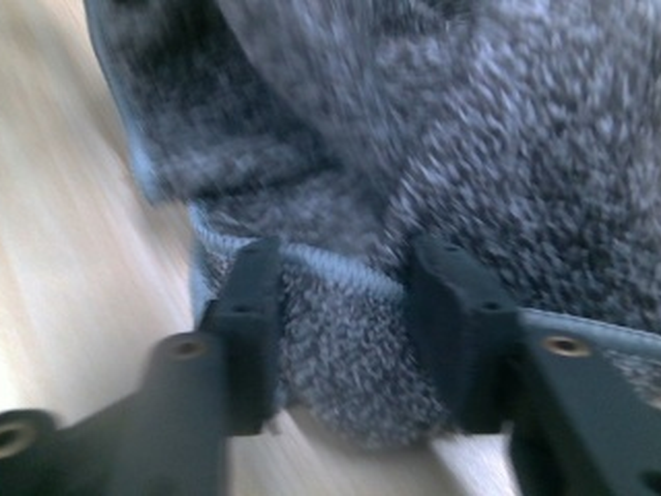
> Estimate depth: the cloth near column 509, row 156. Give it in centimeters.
9.2 cm
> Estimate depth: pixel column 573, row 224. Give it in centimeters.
9.1 cm
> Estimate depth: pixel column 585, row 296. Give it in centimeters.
9.2 cm
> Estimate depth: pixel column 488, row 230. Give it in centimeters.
9.4 cm
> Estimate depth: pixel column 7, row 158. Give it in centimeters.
14.7 cm
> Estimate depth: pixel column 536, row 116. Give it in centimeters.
9.0 cm
